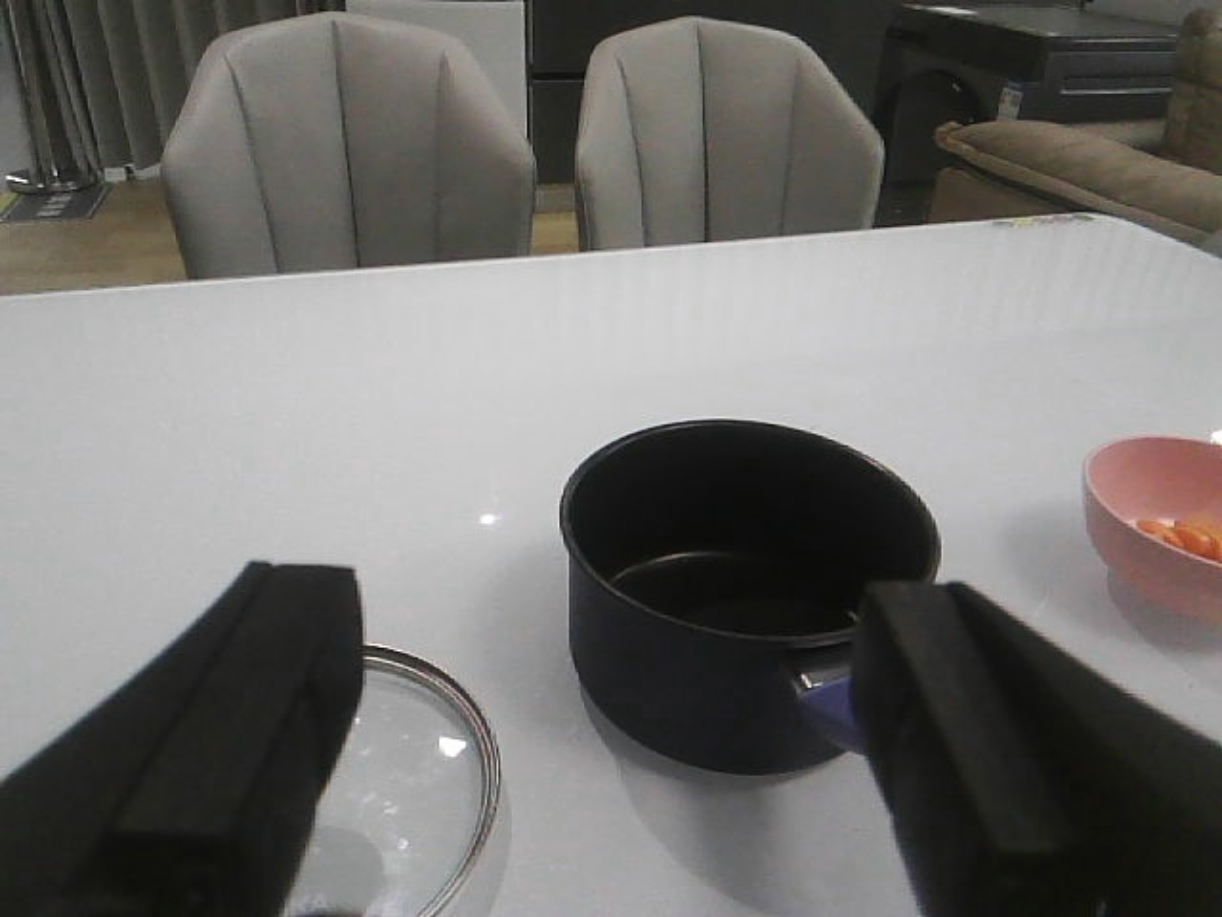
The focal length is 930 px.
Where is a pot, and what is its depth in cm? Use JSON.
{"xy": [728, 543], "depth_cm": 51.9}
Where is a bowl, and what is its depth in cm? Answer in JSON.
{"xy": [1165, 478], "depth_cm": 54.4}
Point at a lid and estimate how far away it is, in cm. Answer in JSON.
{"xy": [405, 812], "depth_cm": 38.9}
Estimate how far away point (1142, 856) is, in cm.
7.0
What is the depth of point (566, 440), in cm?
64.6
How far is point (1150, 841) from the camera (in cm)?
6.9
